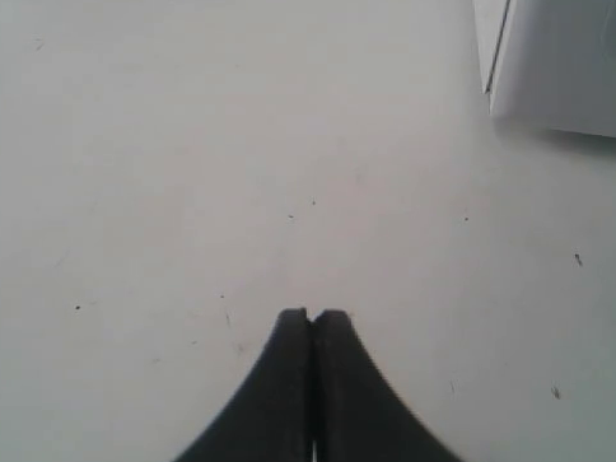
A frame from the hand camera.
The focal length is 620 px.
Prompt: the depth at the surface at [251, 154]? Answer in mm. A rough figure will do.
Response: 357 millimeters

Prompt: What's the length of the vector from the surface at [302, 348] to the surface at [206, 247]? Answer in mm. A rough figure will do.
Response: 212 millimeters

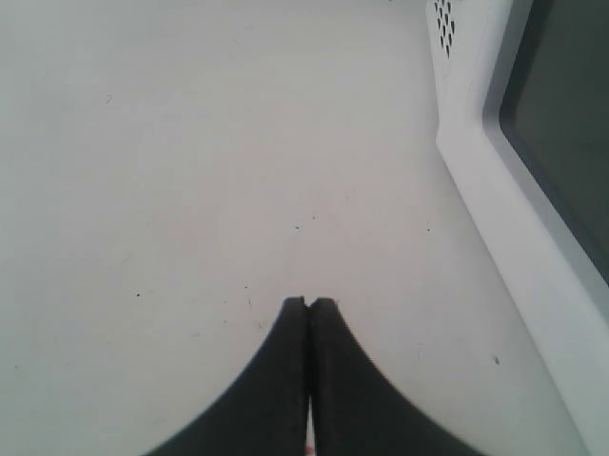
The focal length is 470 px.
Prompt: the depth at the surface at [603, 89]? Answer in mm. A rough figure will do.
Response: 213 millimeters

Prompt: What's the length of the vector from the surface at [512, 52] to the surface at [392, 131]? Answer in mm. A rough figure will do.
Response: 142 millimeters

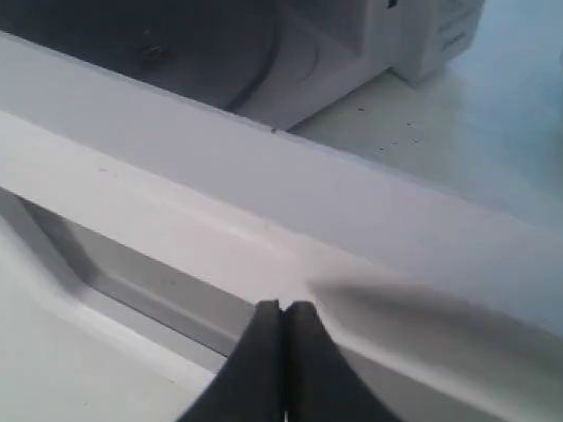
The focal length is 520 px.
Prompt: the depth at the surface at [74, 326]? Answer in mm. A rough figure will do.
Response: 377 millimeters

Prompt: What's the length of the vector from the surface at [250, 416] to the surface at [332, 113]? Answer in mm. A rough figure will do.
Response: 433 millimeters

